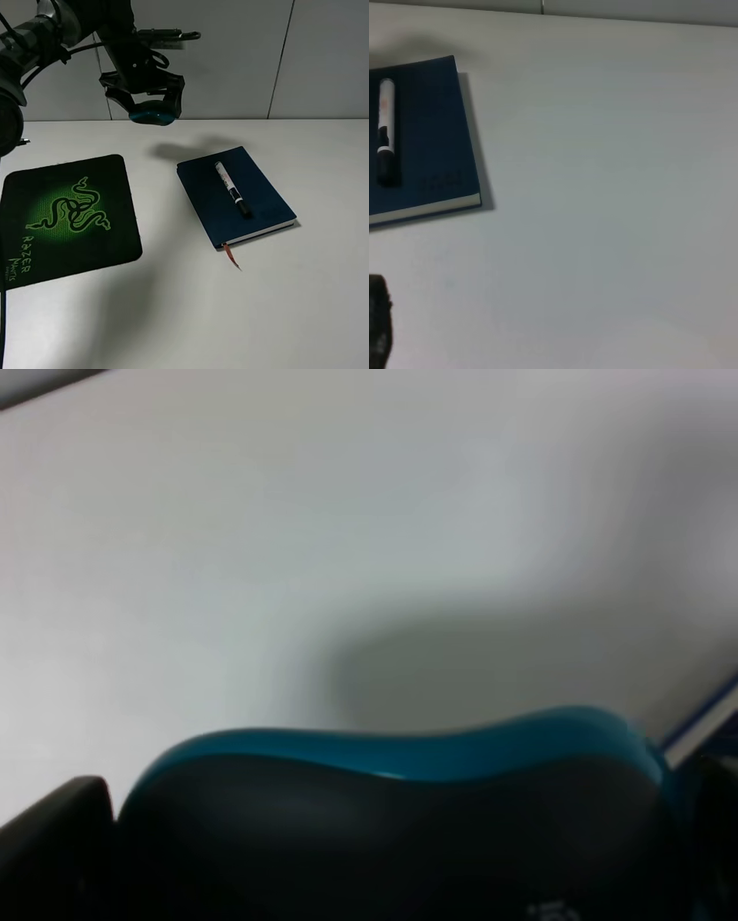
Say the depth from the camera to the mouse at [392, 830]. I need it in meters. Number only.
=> 0.104
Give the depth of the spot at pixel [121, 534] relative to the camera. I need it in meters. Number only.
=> 0.221
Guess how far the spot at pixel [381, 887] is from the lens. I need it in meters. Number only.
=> 0.103
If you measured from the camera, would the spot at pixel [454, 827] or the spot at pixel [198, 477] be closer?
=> spot at pixel [454, 827]
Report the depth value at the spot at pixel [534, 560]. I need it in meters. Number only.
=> 0.237
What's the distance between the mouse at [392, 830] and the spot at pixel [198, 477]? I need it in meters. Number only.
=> 0.155
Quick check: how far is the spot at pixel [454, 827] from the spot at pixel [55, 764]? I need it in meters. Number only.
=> 0.164
